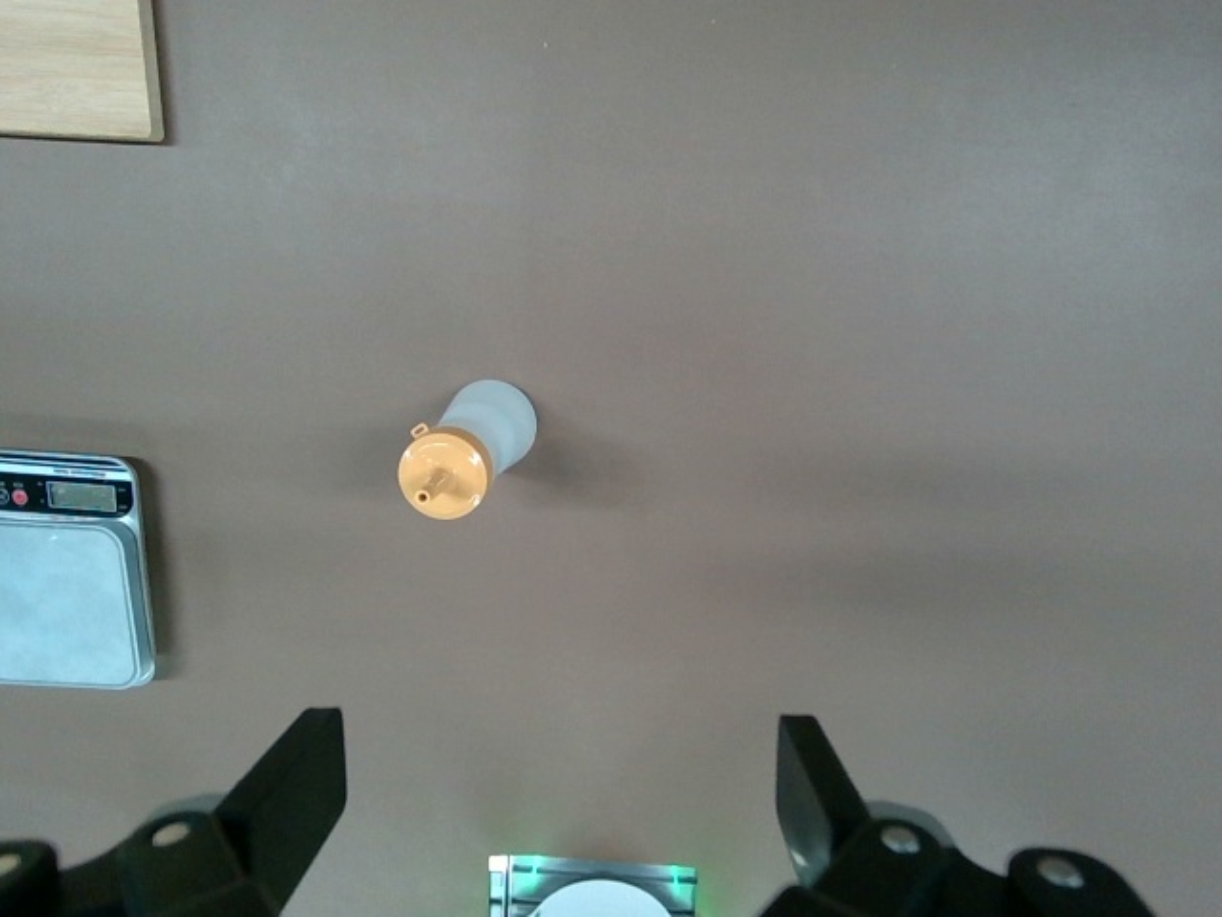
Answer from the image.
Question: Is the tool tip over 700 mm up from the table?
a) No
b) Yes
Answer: a

